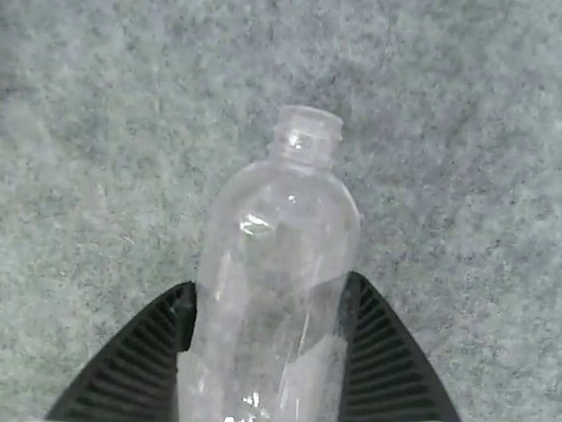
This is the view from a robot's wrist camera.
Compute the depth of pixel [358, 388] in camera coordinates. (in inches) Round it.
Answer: approx. 4 in
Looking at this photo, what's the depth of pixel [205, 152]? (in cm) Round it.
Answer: approx. 16 cm
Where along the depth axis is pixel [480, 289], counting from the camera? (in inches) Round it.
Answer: approx. 7 in
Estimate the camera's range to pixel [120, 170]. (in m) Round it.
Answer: approx. 0.16 m
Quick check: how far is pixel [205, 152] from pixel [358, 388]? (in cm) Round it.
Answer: approx. 10 cm
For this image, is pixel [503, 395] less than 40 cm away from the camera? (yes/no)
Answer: yes
